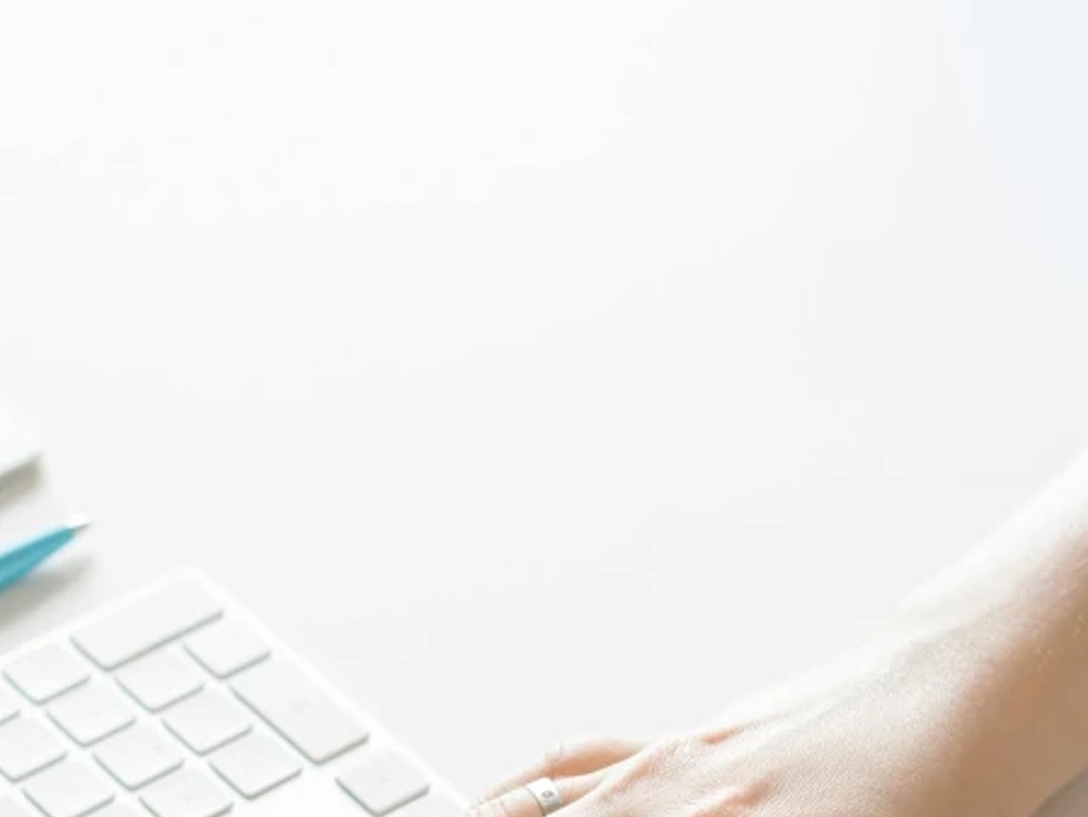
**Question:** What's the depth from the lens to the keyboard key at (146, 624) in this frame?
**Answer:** 79.8 cm

